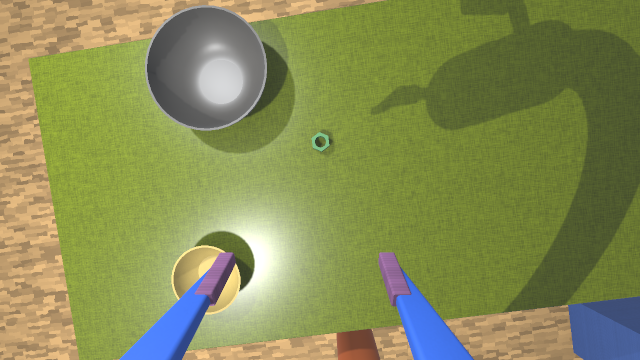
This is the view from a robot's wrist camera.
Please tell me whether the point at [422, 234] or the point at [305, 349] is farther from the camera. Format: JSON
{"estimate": "point at [305, 349]"}

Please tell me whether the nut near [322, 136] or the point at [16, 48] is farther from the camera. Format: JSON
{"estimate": "point at [16, 48]"}

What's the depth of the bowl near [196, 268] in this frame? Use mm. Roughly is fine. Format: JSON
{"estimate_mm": 383}

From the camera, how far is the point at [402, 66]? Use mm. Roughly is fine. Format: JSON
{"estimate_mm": 371}

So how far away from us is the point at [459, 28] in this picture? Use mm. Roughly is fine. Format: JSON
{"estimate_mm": 367}

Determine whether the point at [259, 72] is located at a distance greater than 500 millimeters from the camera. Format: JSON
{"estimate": false}

